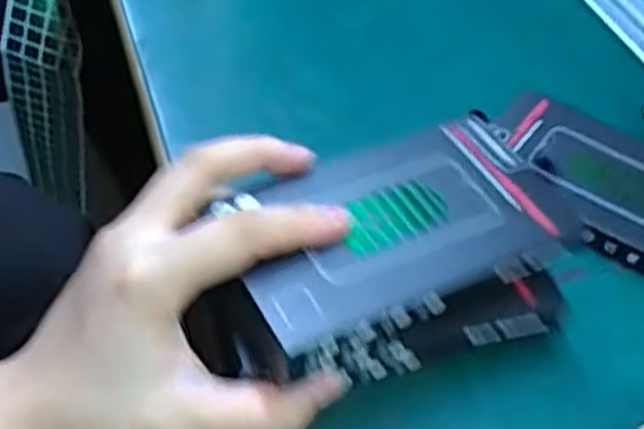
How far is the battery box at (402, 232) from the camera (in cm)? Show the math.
Endpoints: (213, 310), (562, 199)
Physical size ≈ 14.3 cm
Size in the image = √((562 − 213)² + (310 − 199)²) = 366 px
Focal length ≈ 850 px
Depth = focal length × physical size ÷ size in the image = 850 × 14.3 ÷ 366 = 33.2 cm
